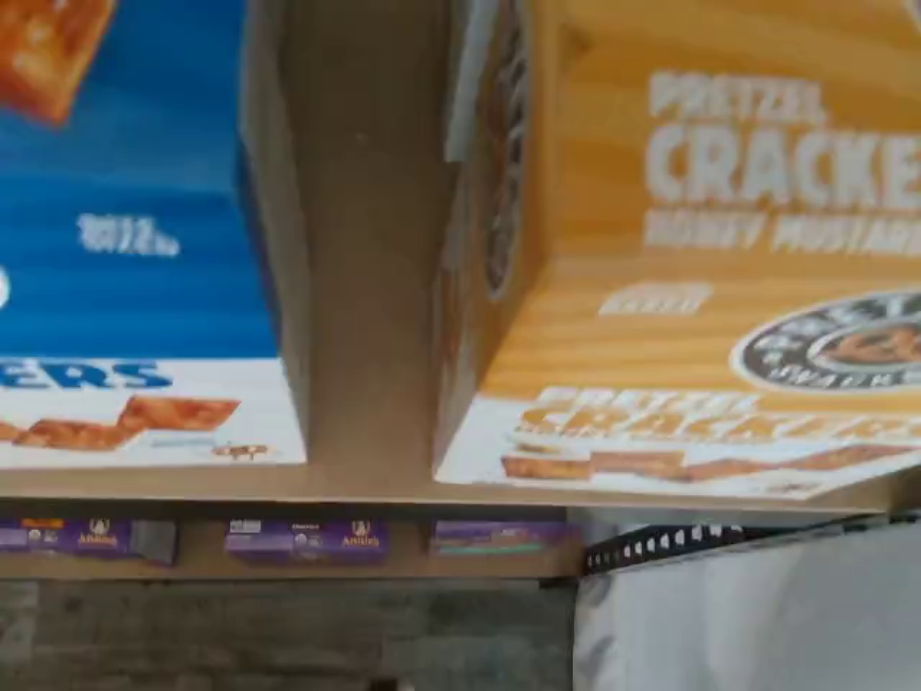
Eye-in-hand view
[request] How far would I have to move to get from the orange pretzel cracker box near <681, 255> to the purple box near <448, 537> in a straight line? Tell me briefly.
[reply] It's about 28.2in.
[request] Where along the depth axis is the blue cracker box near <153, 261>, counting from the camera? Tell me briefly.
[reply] About 5.4in.
